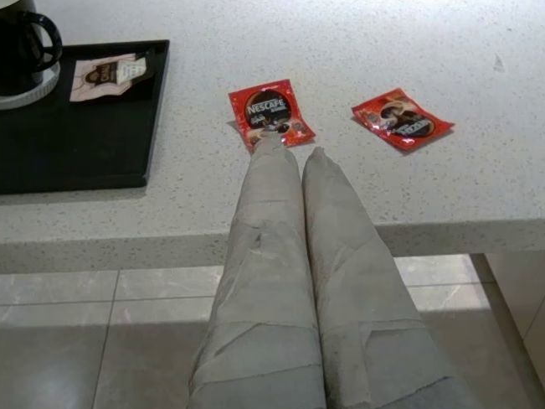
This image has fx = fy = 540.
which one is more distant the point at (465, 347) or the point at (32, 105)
point at (465, 347)

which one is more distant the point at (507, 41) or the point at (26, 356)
point at (26, 356)

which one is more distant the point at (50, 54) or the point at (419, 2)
point at (419, 2)

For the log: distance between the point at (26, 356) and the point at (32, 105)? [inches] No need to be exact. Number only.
38

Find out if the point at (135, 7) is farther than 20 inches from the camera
yes

